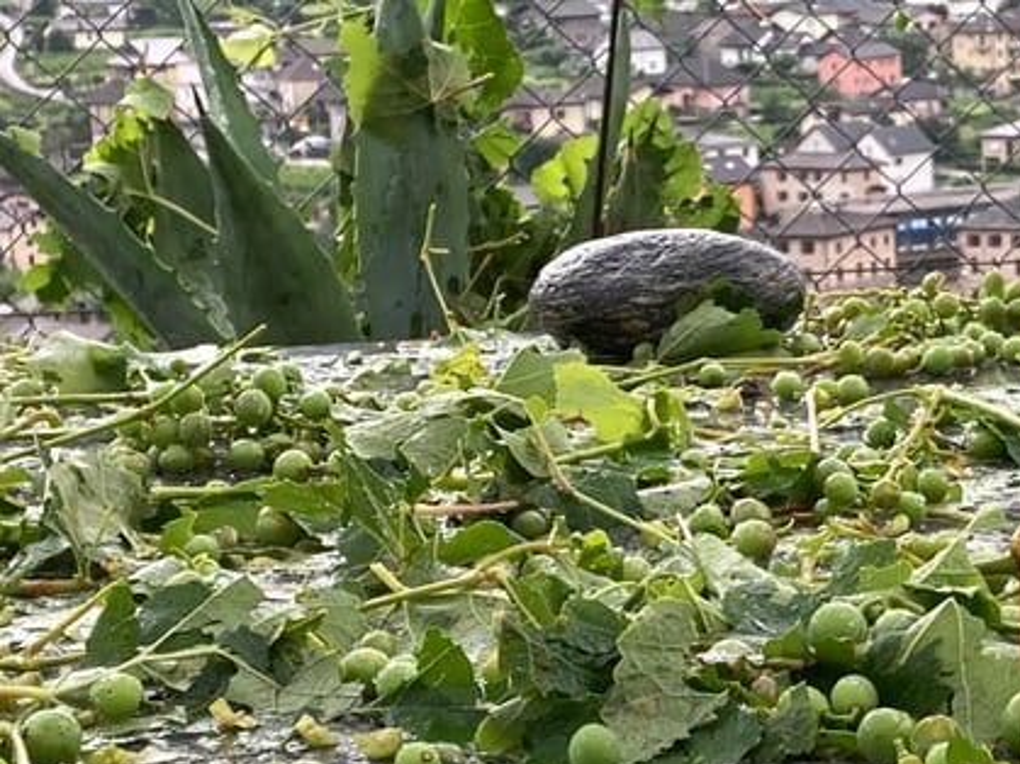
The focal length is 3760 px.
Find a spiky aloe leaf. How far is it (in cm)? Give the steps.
Position in the image: (271, 256)
Edge pixels: (200, 120), (320, 341)
Size in the image = sqrt((320 - 200)**2 + (341 - 120)**2) = 251 px
True size ~ 19.5 cm
Depth = focal length * true size / size in the image = 3760 * 19.5 / 251 = 292.1 cm
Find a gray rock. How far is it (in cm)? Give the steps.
Position in the image: (658, 285)
Edge pixels: (531, 302), (802, 271)
Size in the image = sqrt((802 - 531)**2 + (302 - 271)**2) = 273 px
True size ~ 18.1 cm
Depth = focal length * true size / size in the image = 3760 * 18.1 / 273 = 249.3 cm
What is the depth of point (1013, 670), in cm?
166.7
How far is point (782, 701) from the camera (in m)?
1.692
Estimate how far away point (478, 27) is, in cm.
299.5
